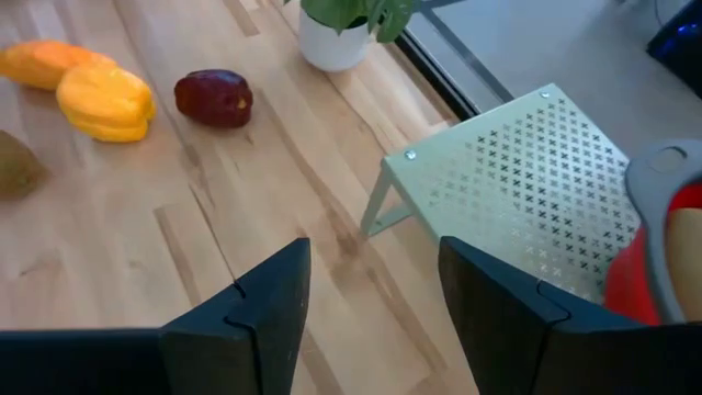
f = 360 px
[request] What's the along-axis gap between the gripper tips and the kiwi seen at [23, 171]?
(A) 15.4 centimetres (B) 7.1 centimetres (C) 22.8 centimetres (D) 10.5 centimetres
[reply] (C) 22.8 centimetres
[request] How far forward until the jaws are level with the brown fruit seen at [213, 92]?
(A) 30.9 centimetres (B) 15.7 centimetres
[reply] (A) 30.9 centimetres
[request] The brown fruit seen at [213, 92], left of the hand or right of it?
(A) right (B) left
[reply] (B) left
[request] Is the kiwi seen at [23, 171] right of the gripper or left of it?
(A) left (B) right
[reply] (A) left
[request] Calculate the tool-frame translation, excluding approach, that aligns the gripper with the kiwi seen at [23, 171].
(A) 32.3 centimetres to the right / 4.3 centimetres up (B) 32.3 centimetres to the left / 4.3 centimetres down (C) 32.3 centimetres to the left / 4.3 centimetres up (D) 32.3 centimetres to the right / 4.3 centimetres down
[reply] (B) 32.3 centimetres to the left / 4.3 centimetres down
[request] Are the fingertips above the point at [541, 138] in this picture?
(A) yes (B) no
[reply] (B) no
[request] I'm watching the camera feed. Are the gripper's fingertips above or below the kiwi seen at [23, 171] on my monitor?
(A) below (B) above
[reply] (A) below
